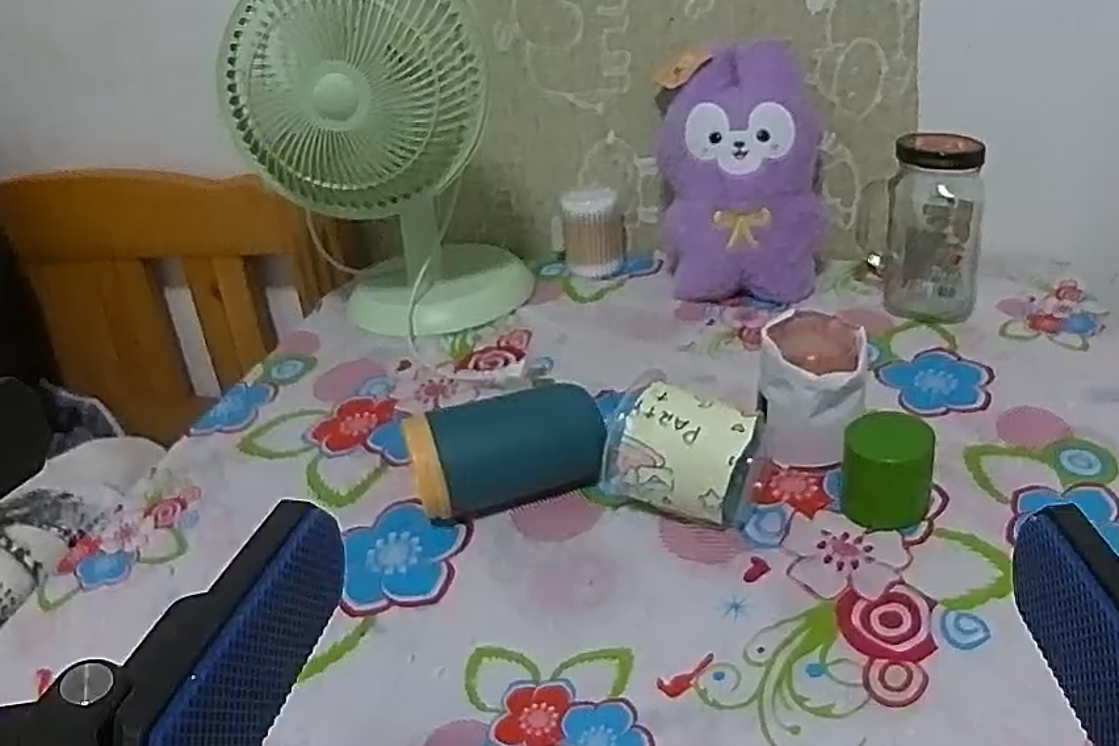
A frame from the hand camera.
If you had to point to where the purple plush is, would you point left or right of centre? Right.
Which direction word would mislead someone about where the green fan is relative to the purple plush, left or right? Right.
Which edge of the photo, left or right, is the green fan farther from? Right.
